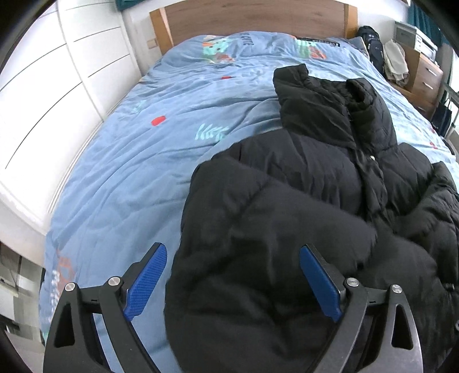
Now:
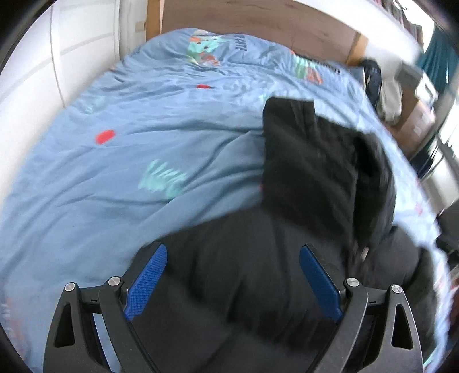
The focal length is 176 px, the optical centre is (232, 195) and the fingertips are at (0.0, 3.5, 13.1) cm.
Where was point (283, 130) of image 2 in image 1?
[286, 85]
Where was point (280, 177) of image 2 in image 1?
[290, 110]
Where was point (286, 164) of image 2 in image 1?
[292, 102]
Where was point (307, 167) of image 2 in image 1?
[306, 100]
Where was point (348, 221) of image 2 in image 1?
[346, 129]
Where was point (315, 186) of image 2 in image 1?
[314, 110]
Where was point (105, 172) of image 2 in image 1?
[166, 137]
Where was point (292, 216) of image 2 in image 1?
[303, 131]
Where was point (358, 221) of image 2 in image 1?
[356, 129]
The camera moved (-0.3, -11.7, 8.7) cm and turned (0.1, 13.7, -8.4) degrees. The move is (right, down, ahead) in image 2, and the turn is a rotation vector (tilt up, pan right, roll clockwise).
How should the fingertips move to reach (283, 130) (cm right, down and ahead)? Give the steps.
Match in image 1: (286, 85)
Lens distortion: too large to triangulate
Estimated depth ≈ 23.1 cm
Right of the camera ≈ 7.3 cm
Down from the camera ≈ -9.1 cm
From the fingertips = (right, down, depth) - fingertips = (7.3, -9.1, 23.1) - (0.0, 3.5, 13.1) = (7.3, -12.6, 10.0) cm
Would the fingertips close on that exact spot? no
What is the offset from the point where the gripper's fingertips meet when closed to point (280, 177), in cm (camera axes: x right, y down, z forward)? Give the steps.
Match in image 1: (290, 110)
Lens distortion: too large to triangulate
Estimated depth ≈ 21.3 cm
Right of the camera ≈ 6.0 cm
Down from the camera ≈ -2.2 cm
From the fingertips = (right, down, depth) - fingertips = (6.0, -2.2, 21.3) - (0.0, 3.5, 13.1) = (6.0, -5.7, 8.2) cm
Would the fingertips close on that exact spot? no
